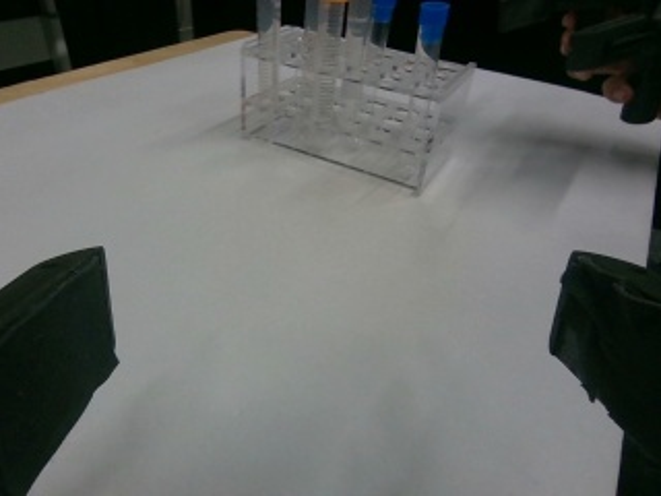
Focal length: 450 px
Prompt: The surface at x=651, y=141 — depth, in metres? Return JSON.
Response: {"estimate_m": 0.437}

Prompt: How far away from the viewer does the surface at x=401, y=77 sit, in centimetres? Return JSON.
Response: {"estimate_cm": 31.2}

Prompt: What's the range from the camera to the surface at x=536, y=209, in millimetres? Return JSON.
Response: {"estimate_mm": 323}

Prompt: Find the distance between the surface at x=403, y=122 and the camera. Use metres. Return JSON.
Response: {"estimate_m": 0.311}

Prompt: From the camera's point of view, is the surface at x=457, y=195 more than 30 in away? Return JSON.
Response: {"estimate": false}

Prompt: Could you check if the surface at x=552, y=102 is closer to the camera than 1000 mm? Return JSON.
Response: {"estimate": true}

